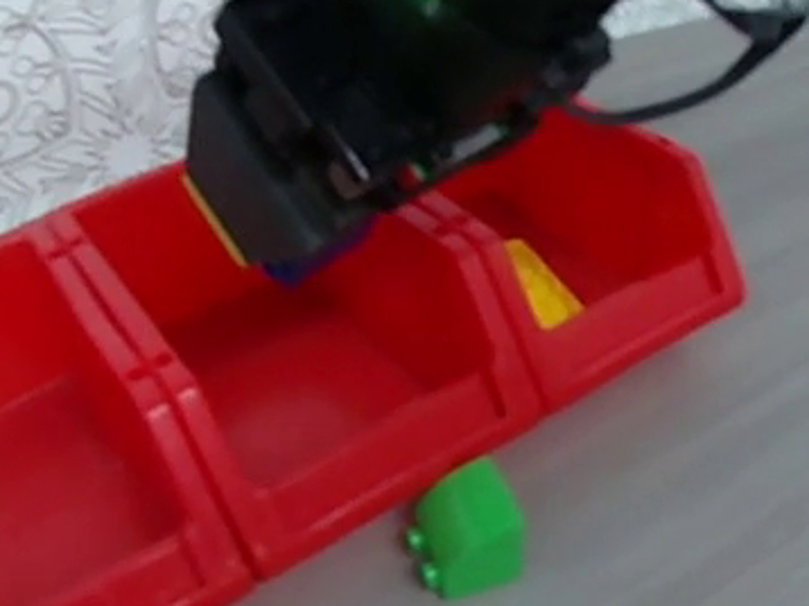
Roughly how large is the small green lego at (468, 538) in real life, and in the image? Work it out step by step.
Actual span ≈ 4.1 cm
Edges: (445, 479), (489, 589)
Apparent span = √((489 - 445)² + (589 - 479)²) = 118 px
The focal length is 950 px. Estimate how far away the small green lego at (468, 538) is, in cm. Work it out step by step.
Depth = focal length · actual span / apparent span = 950 · 4.1 / 118 = 33.0 cm
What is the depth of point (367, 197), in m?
0.247
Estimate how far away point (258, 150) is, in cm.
24.5
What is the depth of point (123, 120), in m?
0.536
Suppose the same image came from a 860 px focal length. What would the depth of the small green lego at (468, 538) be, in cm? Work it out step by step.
Depth = focal length · actual span / apparent span = 860 · 4.1 / 118 = 29.9 cm
